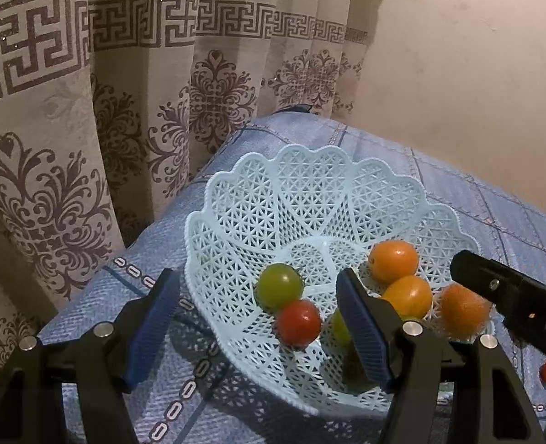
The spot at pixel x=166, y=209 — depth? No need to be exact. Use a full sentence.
Measured from the camera, the spot at pixel x=166, y=209 is 25 centimeters away.
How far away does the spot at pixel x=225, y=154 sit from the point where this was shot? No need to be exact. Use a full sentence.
Looking through the camera, the spot at pixel x=225, y=154 is about 32 centimeters away.
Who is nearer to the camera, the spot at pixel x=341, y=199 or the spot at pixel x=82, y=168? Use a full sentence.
Looking at the spot at pixel x=341, y=199 and the spot at pixel x=82, y=168, the camera sits closer to the spot at pixel x=82, y=168.
